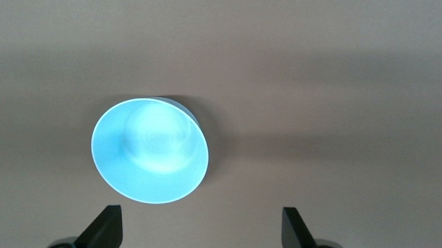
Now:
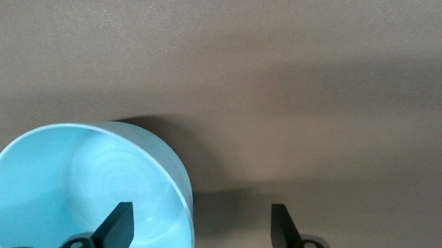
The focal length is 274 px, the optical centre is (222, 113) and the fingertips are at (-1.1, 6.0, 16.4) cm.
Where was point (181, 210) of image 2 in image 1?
[194, 150]
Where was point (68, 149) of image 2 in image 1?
[129, 111]
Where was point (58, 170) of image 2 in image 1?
[121, 123]
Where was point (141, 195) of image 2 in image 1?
[171, 140]
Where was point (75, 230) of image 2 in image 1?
[126, 159]
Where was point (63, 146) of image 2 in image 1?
[129, 109]
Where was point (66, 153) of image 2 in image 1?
[128, 113]
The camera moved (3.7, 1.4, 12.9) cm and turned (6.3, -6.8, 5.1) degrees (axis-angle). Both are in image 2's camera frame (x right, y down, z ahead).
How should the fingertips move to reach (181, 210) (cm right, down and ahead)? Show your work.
Same point in image 1: (194, 150)
Lens distortion: small
Corrected for the turn = (194, 150) rotated by (-6.3, 6.8, -5.1) degrees = (231, 182)
Parallax in x = 231 − 181 = 50 px
Pixels from centre = 231 − 222 = 9 px
Depth = (focal length × move right − pixels from centre × move ahead) ÷ parallax = (274 × 3.7 − 9 × 12.9) ÷ 50 = (1013.8 − 116.1) ÷ 50 = 897.7 ÷ 50 = 18.0 cm
Right of the camera = (x − centre x) × depth ÷ focal length = (181 − 222) × 18.0 ÷ 274 = -2.7 cm
Down from the camera = (y − centre y) × depth ÷ focal length = (210 − 113) × 18.0 ÷ 274 = 6.4 cm
From the fingertips = (right, down, depth) − fingertips = (-2.7, 6.4, 18.0) − (-1.1, 6.0, 16.4) = (-1.6, 0.4, 1.6) cm
If I closed now, would that point be between the fingertips? maybe
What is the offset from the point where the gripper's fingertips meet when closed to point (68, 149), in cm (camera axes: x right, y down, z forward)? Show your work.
Same point in image 1: (129, 111)
Lens distortion: small
Corrected for the turn = (129, 111) rotated by (-6.3, 6.8, -5.1) degrees = (165, 147)
Parallax in x = 165 − 68 = 97 px
Pixels from centre = 165 − 222 = -57 px
Depth = (focal length × move right − pixels from centre × move ahead) ÷ parallax = (274 × 3.7 − (-57) × 12.9) ÷ 97 = (1013.8 − (-735.3)) ÷ 97 = 1749.1 ÷ 97 = 18.0 cm
Right of the camera = (x − centre x) × depth ÷ focal length = (68 − 222) × 18.0 ÷ 274 = -10.1 cm
Down from the camera = (y − centre y) × depth ÷ focal length = (149 − 113) × 18.0 ÷ 274 = 2.4 cm
From the fingertips = (right, down, depth) − fingertips = (-10.1, 2.4, 18.0) − (-1.1, 6.0, 16.4) = (-9.0, -3.6, 1.6) cm
If I closed now, would that point be between the fingertips? no
